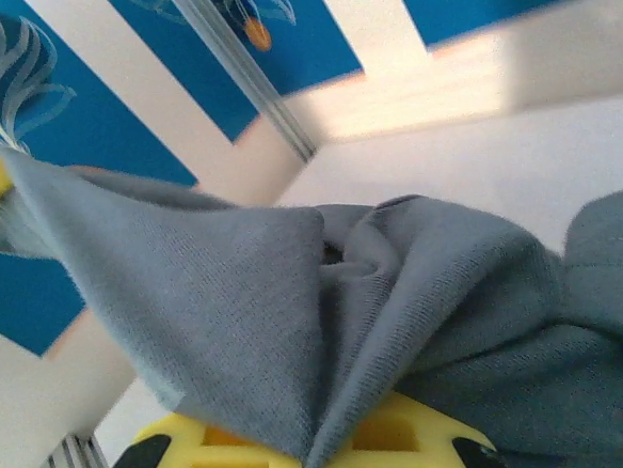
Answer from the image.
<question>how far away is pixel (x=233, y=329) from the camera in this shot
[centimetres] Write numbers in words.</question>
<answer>seven centimetres</answer>
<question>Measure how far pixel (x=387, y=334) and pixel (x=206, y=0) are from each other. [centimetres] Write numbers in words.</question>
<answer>eighty-seven centimetres</answer>
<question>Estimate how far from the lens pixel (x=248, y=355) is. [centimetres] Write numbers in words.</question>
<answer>seven centimetres</answer>
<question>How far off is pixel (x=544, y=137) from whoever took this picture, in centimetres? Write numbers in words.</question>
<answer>fifty-two centimetres</answer>
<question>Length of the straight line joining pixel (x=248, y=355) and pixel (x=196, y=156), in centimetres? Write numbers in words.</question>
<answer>eighty centimetres</answer>
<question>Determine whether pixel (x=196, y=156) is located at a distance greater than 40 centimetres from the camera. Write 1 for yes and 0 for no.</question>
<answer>1</answer>
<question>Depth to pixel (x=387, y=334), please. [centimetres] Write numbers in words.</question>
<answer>seven centimetres</answer>
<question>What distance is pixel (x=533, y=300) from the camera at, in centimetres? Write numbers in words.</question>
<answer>nine centimetres</answer>
